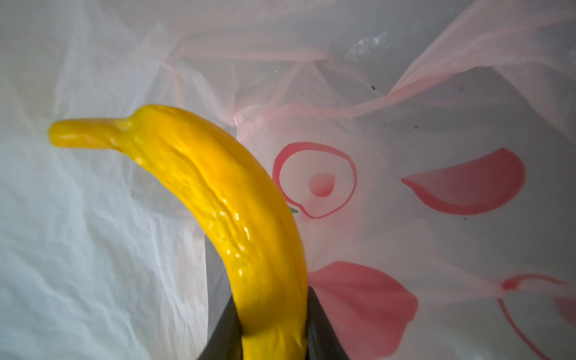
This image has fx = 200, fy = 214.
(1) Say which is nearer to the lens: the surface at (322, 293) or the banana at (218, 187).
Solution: The banana at (218, 187), it seems.
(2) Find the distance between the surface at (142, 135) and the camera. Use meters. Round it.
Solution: 0.07 m or so.
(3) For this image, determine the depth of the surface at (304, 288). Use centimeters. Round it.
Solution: Roughly 8 cm from the viewpoint.
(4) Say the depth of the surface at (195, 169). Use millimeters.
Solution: Roughly 69 mm from the viewpoint.
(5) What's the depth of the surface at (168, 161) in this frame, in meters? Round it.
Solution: Somewhere near 0.07 m.
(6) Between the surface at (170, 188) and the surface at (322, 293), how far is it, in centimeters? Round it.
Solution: About 18 cm.
